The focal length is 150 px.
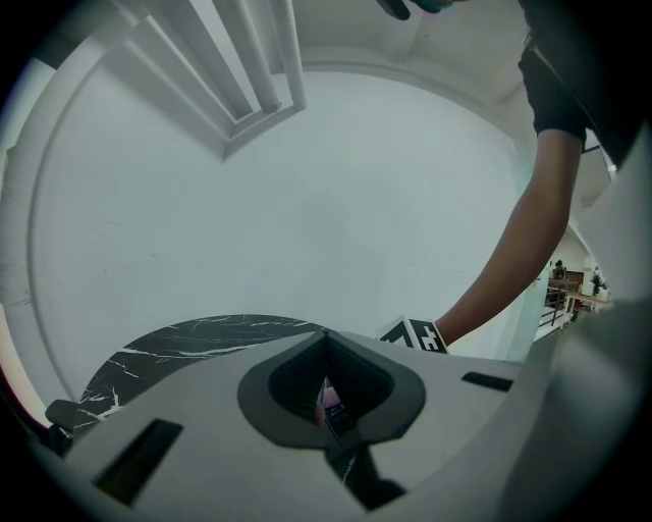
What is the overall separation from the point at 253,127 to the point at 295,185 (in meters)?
0.56

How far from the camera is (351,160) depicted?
75.5cm

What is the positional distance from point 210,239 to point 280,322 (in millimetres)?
690

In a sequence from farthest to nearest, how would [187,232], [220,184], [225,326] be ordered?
1. [220,184]
2. [187,232]
3. [225,326]

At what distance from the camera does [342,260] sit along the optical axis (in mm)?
798

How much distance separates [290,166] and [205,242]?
68.8 cm

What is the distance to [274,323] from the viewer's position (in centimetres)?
58.5

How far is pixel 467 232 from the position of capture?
2.437ft

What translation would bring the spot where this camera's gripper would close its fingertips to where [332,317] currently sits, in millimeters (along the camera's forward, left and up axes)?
(712, -33, -269)

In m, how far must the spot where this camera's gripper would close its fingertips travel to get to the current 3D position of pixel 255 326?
0.55

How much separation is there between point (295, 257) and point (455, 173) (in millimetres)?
1114

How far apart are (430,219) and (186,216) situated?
1325 millimetres

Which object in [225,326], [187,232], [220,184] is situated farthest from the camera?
[220,184]

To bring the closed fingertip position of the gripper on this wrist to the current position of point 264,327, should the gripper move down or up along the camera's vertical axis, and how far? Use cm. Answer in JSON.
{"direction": "down", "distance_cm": 20.9}

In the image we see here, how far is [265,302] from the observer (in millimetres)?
840

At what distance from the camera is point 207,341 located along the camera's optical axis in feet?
1.27

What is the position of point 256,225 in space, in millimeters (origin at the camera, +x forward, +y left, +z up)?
(814, 388, 191)

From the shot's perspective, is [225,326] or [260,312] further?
[260,312]

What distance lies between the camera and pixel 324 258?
80.4cm

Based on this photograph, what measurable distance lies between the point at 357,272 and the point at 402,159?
0.70m

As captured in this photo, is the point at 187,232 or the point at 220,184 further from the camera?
the point at 220,184

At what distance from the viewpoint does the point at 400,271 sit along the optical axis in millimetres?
783

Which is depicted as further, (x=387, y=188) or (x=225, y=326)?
(x=387, y=188)

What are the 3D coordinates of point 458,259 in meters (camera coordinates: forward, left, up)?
(0.759, -0.808, 0.001)

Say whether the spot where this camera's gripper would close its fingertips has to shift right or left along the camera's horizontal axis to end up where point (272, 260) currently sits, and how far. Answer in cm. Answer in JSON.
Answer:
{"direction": "left", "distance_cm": 29.8}

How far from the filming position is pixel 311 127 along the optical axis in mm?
753

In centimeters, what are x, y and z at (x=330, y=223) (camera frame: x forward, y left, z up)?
(78.9, -2.8, 18.7)
